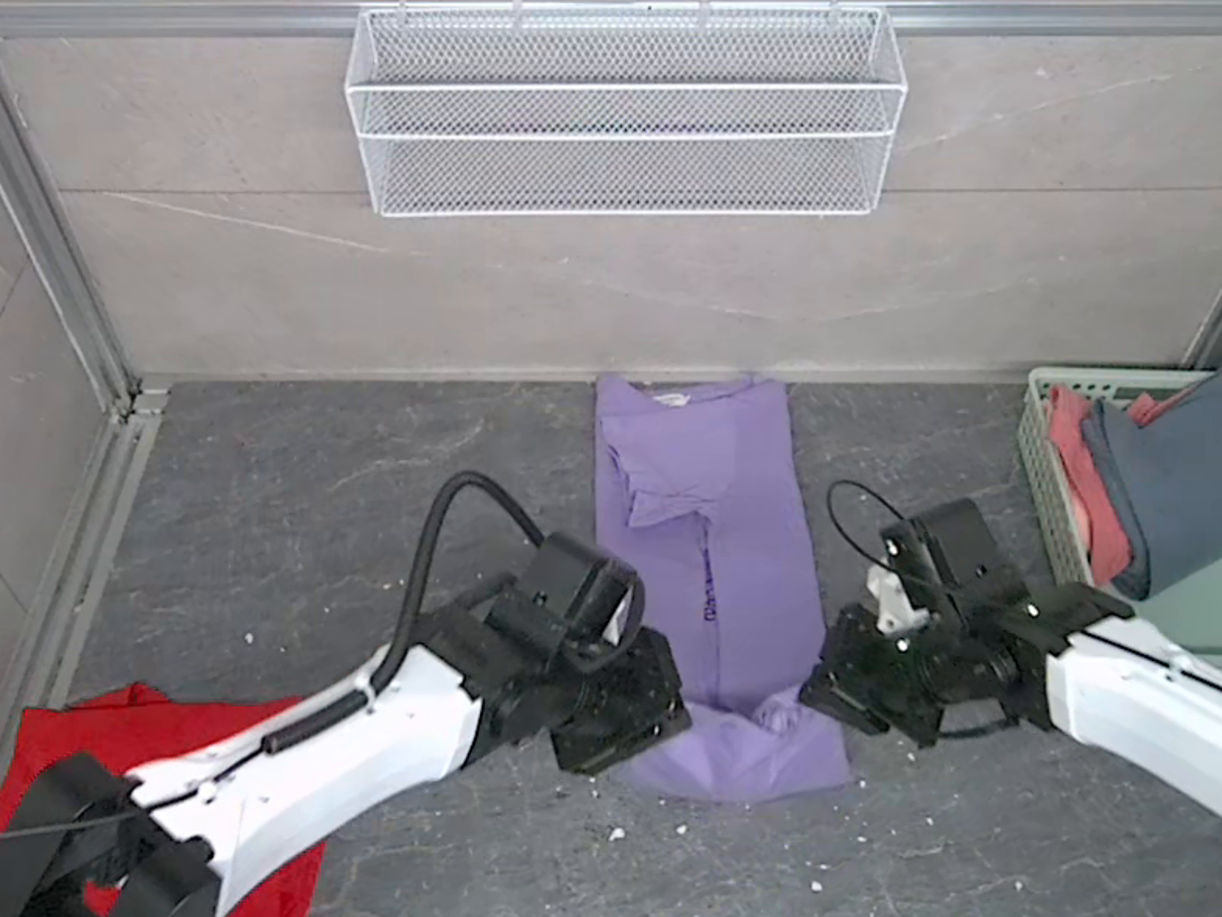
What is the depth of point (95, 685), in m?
1.01
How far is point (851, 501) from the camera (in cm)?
112.9
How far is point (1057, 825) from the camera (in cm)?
92.1
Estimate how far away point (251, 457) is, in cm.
116.5
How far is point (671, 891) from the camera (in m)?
0.88
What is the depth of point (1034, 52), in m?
0.98
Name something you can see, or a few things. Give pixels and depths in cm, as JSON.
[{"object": "white wire mesh basket", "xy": [688, 134], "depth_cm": 95.0}, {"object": "grey blue t shirt", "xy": [1210, 476], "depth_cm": 101.4}]
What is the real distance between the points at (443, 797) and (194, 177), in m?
0.62
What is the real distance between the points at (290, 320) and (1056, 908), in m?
0.91
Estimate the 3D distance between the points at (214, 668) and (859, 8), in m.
0.78
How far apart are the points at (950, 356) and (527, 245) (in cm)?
48.3
